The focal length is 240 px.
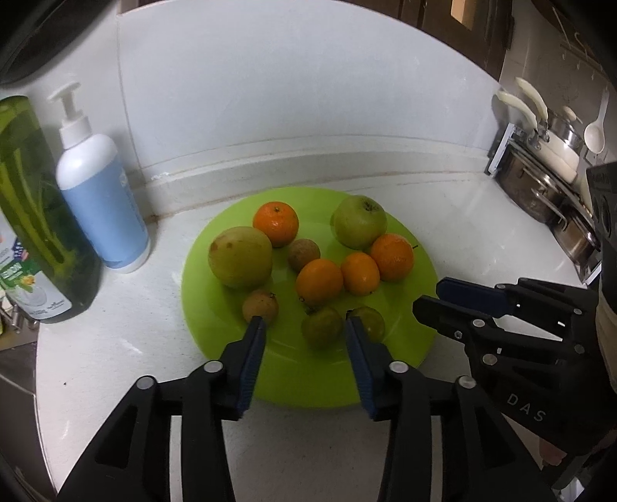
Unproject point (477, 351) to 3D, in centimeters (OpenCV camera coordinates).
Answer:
(7.7, 3.9, 7.9)

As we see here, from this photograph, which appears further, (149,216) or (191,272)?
(149,216)

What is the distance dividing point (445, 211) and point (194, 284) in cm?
33.8

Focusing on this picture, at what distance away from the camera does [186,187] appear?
234mm

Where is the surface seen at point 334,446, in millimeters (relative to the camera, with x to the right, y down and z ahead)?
(19, 121, 121)

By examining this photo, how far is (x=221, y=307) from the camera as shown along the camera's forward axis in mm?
164

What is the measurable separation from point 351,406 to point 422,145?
1.305 feet

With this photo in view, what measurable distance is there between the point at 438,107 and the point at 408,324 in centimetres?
35.8

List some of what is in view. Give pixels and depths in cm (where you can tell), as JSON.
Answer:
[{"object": "green apple", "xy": [359, 221], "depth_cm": 19.6}, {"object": "green dish-soap bottle", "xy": [35, 231]}, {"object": "lime-green plate", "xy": [216, 340], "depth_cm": 14.6}, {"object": "blue-and-white pump bottle", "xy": [101, 197]}, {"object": "rack", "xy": [503, 147]}, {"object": "pear-like fruit", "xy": [240, 256], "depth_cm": 15.6}]

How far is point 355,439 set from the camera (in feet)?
0.41

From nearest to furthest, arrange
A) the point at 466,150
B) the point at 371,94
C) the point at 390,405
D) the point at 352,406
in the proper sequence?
the point at 390,405 < the point at 352,406 < the point at 371,94 < the point at 466,150

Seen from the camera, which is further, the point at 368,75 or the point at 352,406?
the point at 368,75

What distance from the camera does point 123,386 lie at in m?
0.12

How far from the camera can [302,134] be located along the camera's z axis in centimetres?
26.1

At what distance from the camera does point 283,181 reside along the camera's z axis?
0.935 feet

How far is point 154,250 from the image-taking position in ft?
0.69

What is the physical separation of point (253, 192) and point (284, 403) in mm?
236

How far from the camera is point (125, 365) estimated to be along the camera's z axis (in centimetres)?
13.5
